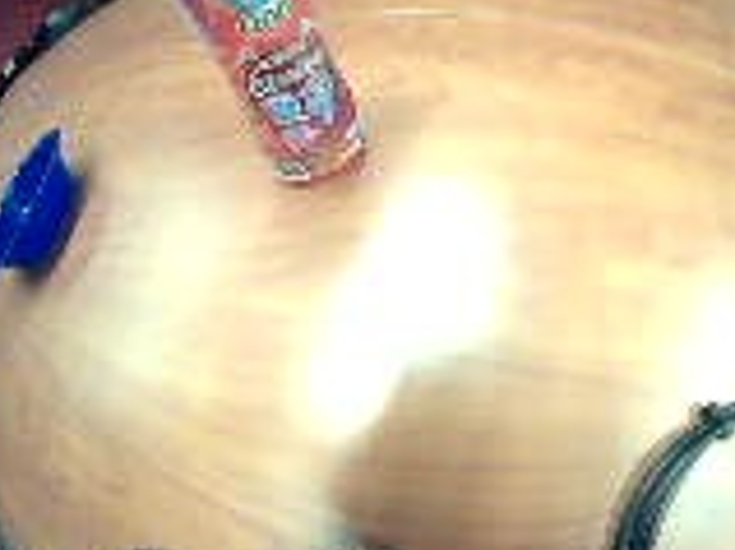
### In this picture, how far from the camera is the surface at 603,399? Roughly is fine. Write numbers in words.
Five inches.

### checking depth order, the surface at 261,224 or the surface at 621,515 nearer the camera?
The surface at 621,515.

### quick q: the surface at 612,205 under 10 inches from the cam?
Yes.

### Report the point-to-point distance between the surface at 612,205 and the surface at 603,399. Roughly is fine. Write numbers in words.
Four inches.

### Camera-wise, the surface at 681,173 or the surface at 677,311, which is closer?
The surface at 677,311.

### how far apart the surface at 330,487 and the surface at 681,173
Roughly is fine. Write numbers in words.
Eleven inches.

### What's the camera's distance to the surface at 330,487? Roughly is fine. Write numbers in words.
Six inches.

